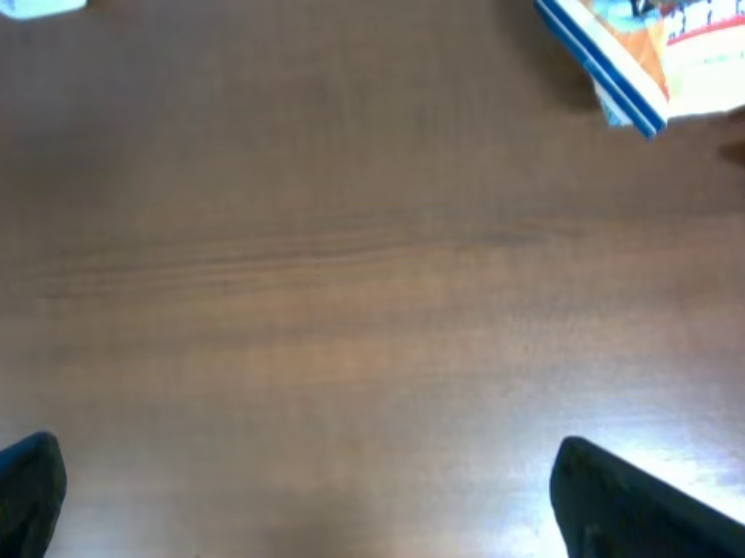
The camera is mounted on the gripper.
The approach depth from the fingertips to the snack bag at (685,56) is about 34 cm.
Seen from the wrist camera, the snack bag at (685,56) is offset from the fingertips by 28 cm to the right.
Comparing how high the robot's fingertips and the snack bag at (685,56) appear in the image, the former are lower.
